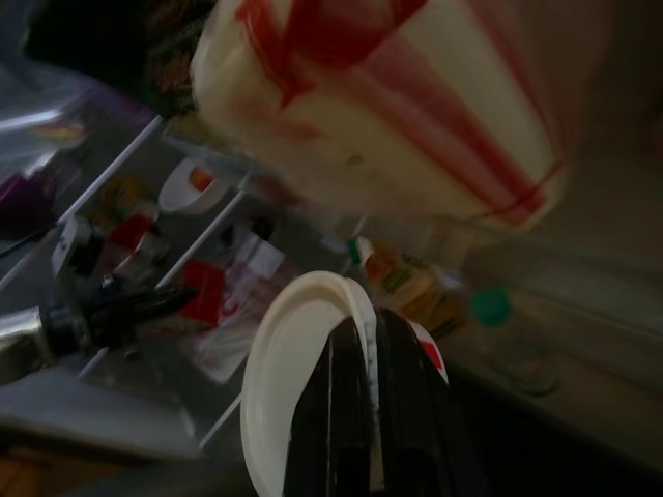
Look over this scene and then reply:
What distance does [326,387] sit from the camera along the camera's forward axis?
8.0 cm

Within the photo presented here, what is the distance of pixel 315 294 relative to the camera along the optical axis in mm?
143

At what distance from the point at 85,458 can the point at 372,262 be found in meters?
0.419

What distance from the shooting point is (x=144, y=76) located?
0.787 ft

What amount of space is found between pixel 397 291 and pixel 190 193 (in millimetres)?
414

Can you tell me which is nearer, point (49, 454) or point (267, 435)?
point (267, 435)

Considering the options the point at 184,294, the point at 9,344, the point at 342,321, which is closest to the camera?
the point at 342,321

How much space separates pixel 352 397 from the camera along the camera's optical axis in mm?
77

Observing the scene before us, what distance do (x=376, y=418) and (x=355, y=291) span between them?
1.73 inches

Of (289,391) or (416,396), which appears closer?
(416,396)

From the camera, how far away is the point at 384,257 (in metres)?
0.430

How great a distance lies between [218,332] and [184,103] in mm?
538

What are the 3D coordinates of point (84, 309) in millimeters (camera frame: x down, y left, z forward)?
(62, 233, 387)

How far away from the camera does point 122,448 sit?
20.35 inches

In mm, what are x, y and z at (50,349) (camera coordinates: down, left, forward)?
(95, 254, 370)

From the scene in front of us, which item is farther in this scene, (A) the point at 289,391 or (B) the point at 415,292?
(B) the point at 415,292

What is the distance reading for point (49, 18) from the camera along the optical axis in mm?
201

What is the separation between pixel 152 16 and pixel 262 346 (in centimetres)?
17.6

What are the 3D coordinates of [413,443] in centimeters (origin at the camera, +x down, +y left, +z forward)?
(3.2, -1.3, 6.6)

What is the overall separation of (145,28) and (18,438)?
0.459 metres

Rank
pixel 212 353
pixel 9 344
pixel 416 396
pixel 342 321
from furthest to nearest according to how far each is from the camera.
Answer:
pixel 212 353, pixel 9 344, pixel 342 321, pixel 416 396

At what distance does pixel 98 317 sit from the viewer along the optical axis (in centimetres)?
38.7

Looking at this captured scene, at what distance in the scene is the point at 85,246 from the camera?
1.288 feet
